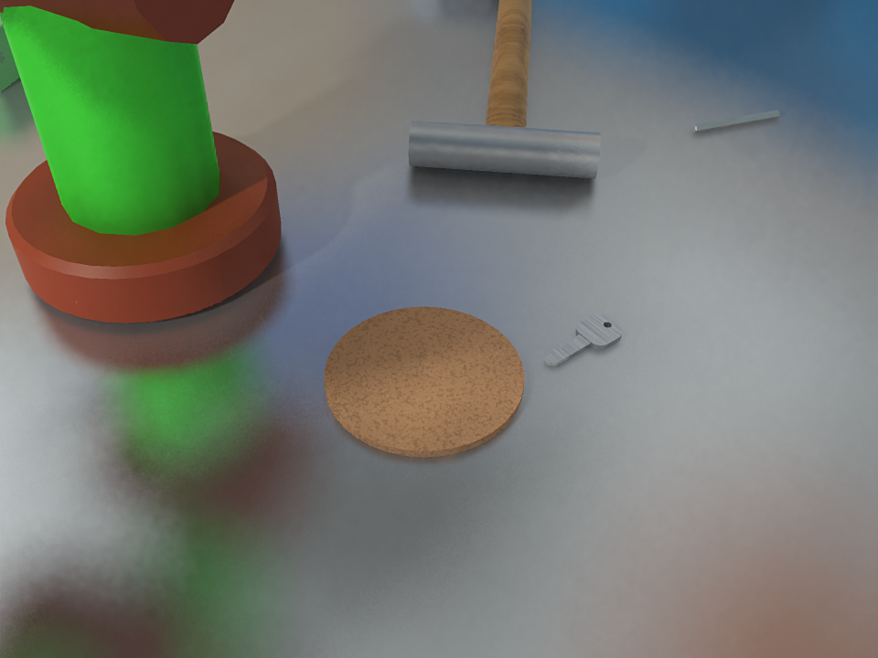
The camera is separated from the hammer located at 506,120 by 52 cm.
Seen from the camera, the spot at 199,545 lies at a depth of 34 cm.
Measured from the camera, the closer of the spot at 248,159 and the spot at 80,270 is the spot at 80,270.
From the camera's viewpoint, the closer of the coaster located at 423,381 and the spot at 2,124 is the coaster located at 423,381.
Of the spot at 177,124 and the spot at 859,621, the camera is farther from the spot at 177,124.
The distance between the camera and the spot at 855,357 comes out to 42 cm.
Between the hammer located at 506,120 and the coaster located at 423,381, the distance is 20 cm.
